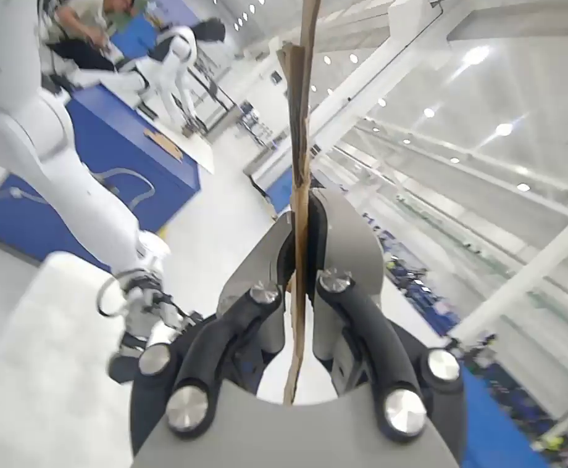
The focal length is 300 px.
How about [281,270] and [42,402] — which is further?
[42,402]

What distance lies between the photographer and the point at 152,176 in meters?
1.276

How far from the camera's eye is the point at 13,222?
122.7 cm

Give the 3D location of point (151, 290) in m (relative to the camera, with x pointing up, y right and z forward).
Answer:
(-0.096, -0.223, 0.509)

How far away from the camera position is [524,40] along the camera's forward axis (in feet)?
8.966

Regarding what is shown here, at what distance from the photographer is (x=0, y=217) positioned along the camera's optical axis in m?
1.199

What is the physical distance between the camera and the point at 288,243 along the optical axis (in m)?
0.108

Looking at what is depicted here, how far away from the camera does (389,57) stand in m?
3.725

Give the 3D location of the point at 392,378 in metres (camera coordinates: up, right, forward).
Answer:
(-0.030, 0.023, 0.063)

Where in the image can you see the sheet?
(310, 21)

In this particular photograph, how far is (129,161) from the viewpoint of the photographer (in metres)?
1.220

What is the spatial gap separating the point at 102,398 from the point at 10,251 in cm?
125.0

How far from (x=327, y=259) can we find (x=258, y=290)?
0.086ft

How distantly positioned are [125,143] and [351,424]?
4.525 ft

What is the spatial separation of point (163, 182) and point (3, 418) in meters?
1.029

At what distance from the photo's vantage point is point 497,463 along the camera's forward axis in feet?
7.540

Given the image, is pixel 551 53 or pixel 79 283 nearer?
pixel 79 283

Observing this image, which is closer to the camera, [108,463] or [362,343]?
[362,343]
